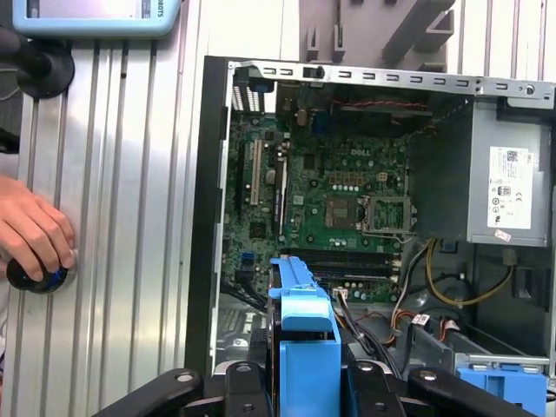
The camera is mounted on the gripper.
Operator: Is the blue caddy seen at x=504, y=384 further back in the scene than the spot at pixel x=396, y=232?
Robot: Nope
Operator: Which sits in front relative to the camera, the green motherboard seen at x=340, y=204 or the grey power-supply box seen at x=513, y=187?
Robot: grey power-supply box
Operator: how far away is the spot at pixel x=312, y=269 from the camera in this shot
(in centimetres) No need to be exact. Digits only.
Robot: 46
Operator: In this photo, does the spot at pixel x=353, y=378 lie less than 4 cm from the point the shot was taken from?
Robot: Nope
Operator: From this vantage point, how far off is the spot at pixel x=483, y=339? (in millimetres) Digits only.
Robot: 392
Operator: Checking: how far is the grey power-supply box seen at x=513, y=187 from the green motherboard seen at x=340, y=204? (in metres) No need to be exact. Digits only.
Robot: 0.20
